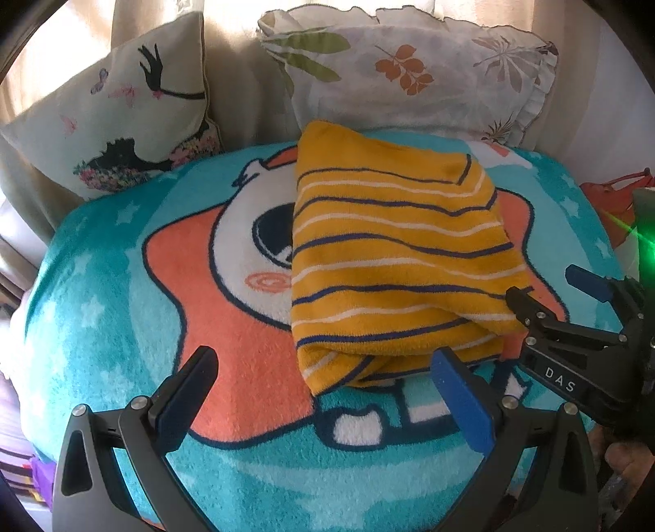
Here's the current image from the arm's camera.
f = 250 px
Which one is closer to the lens, the folded striped garment at <392, 254> or the cartoon blanket at <122, 286>, in this image? Answer in a sentence.
I'd say the folded striped garment.
Say whether point <196, 102> sits closer to the lens than point <305, 403> does. Yes or no?
no
How far is the cartoon blanket at <122, 286> away from the folded striped garment at <392, 254>? Tell me briefly.
Approximately 30.4 cm.
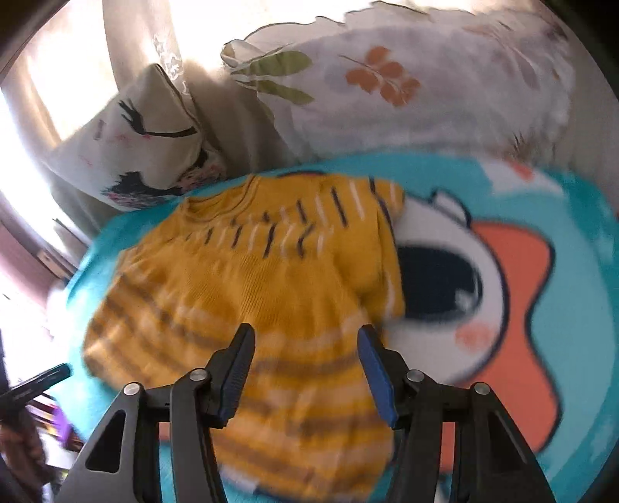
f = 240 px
Say whether point <226, 331> sits closer to the lens than point <134, 284> does. Yes or no?
yes
How far is the sweater at <251, 271> away from point <294, 286>? Tell me briefly.
Approximately 4.6 cm.
